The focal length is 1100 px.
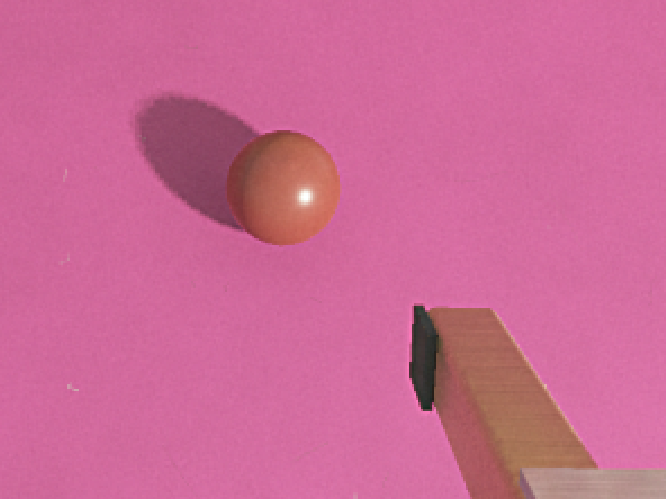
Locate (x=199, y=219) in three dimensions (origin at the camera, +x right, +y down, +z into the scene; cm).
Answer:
(-5.2, -1.2, 42.6)

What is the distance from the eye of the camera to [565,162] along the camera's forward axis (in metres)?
0.46

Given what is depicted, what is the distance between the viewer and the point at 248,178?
39.5 centimetres

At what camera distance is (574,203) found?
1.489ft

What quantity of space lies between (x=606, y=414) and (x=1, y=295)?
23.2 cm

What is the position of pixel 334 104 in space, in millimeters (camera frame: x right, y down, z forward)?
(0, -59, 455)

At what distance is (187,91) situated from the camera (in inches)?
17.59

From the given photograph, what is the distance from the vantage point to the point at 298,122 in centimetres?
44.9

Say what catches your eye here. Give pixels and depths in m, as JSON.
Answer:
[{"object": "ball", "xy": [282, 187], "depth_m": 0.391}]

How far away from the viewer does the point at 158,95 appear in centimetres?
44.4

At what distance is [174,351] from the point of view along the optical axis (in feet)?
1.32

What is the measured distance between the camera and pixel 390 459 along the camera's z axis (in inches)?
15.78
